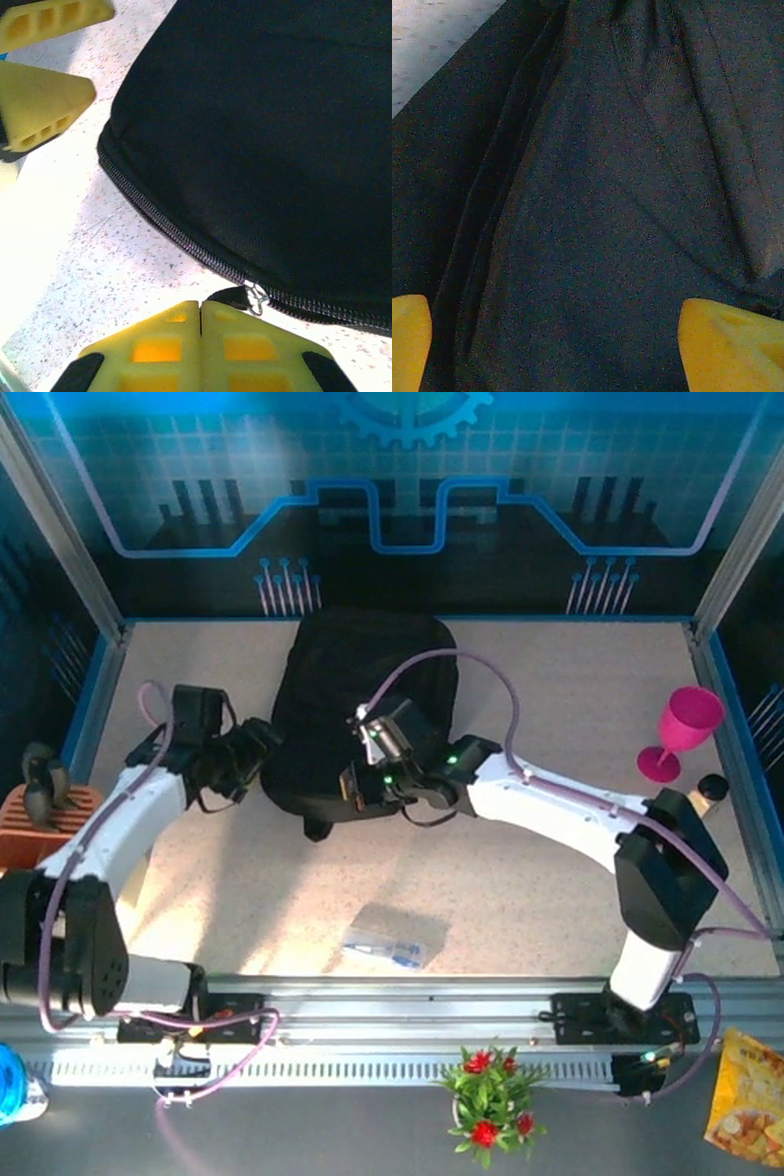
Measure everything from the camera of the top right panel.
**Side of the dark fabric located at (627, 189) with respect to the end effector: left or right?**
Right

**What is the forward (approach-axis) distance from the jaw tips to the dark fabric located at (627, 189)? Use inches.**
Roughly 4.4 in

